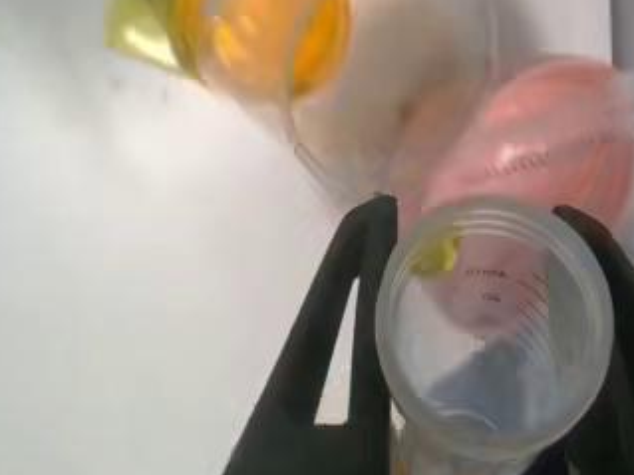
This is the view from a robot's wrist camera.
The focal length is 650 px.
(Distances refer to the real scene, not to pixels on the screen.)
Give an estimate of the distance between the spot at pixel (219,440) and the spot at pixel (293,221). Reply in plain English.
It's about 0.14 m.
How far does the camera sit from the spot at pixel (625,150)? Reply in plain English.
Approximately 0.33 m.
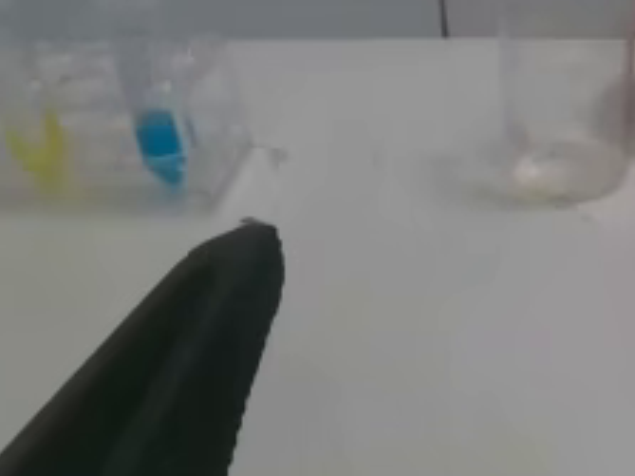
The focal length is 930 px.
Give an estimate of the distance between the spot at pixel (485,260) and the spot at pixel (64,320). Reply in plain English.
It's about 0.21 m.
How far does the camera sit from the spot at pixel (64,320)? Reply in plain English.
Approximately 0.50 m.
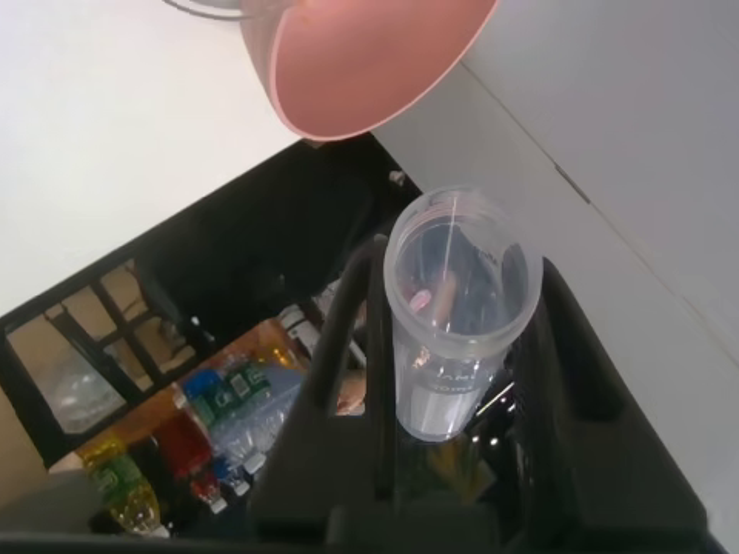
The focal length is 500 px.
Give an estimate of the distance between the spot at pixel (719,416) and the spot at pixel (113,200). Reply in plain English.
It's about 0.53 m.
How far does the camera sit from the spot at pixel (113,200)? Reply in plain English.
Approximately 0.34 m.
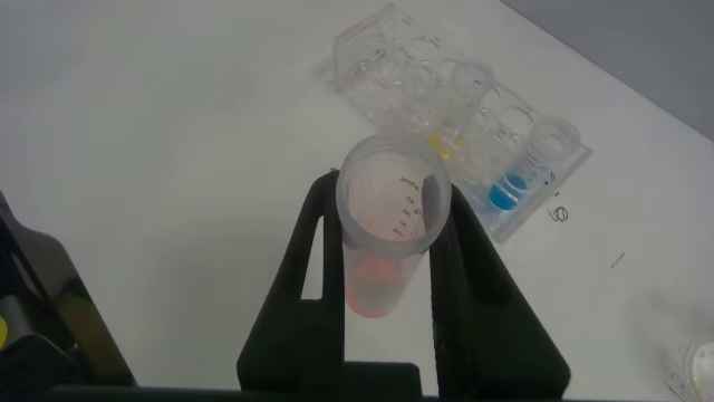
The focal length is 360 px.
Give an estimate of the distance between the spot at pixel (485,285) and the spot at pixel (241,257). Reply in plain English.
It's about 0.29 m.
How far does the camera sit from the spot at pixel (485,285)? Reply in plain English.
Approximately 0.08 m.
